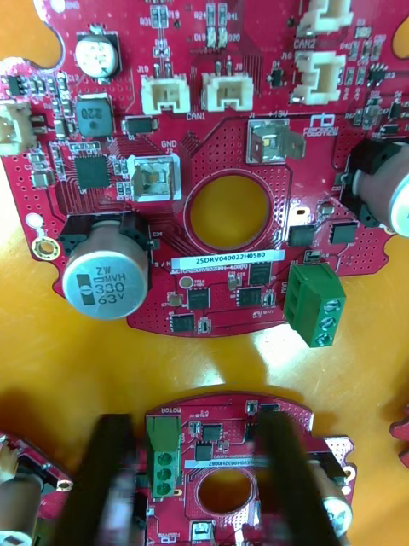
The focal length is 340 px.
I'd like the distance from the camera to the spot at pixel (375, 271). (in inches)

3.5

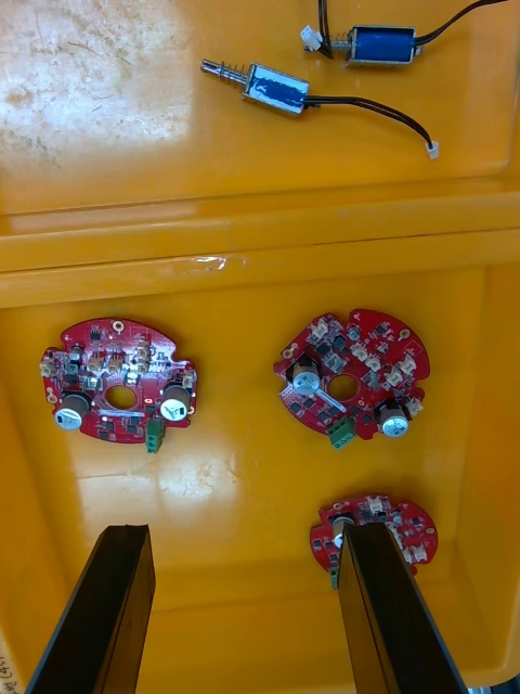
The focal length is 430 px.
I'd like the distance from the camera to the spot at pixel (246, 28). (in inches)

8.1

